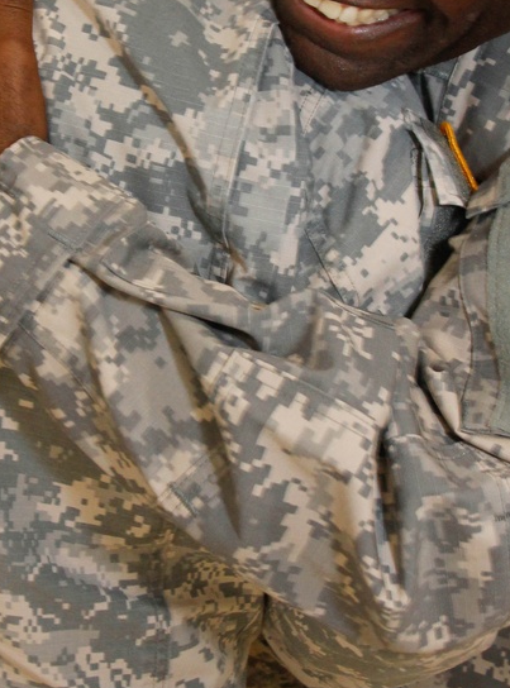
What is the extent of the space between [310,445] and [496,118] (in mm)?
407

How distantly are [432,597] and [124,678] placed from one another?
28 cm

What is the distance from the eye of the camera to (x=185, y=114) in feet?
2.90

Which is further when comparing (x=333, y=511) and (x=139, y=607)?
(x=139, y=607)

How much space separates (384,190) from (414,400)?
0.16 m

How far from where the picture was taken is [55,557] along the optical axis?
97 centimetres

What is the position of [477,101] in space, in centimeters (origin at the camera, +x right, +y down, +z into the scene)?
(18, -20, 111)

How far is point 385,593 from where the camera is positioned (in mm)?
837

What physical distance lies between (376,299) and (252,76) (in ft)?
0.63

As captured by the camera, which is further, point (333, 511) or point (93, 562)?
point (93, 562)

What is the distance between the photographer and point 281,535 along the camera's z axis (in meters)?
0.85

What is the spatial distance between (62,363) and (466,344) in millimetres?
283

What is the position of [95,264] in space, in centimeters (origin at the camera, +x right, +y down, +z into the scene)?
(-10, -5, 83)

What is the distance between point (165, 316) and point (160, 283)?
0.07ft

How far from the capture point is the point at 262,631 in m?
1.19

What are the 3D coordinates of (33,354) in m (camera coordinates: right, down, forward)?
(-0.14, 0.01, 0.86)

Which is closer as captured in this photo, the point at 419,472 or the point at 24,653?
the point at 419,472

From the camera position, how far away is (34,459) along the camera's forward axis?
953 millimetres

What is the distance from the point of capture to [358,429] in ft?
2.70

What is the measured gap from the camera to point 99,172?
0.90 meters

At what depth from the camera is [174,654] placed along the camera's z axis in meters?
1.04
